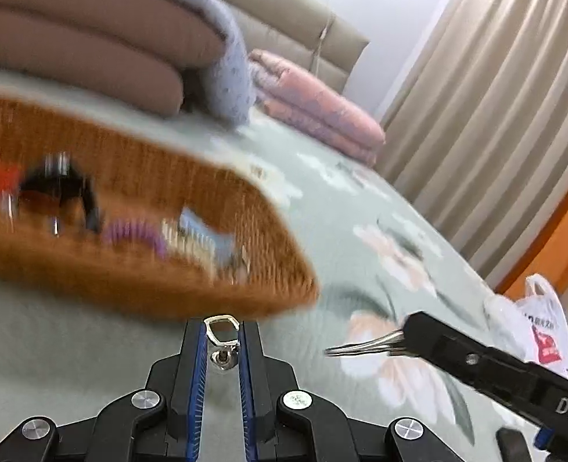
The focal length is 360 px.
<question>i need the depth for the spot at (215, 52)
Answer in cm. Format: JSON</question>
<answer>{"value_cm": 62.1}</answer>
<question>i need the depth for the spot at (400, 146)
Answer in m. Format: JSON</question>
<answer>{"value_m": 2.194}</answer>
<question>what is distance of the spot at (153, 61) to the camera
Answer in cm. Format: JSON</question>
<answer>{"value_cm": 56.4}</answer>
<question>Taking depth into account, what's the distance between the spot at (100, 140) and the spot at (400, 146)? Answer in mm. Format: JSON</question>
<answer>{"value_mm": 2169}</answer>
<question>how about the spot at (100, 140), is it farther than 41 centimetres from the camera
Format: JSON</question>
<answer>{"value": false}</answer>
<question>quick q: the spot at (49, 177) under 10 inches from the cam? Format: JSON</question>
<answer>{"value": true}</answer>
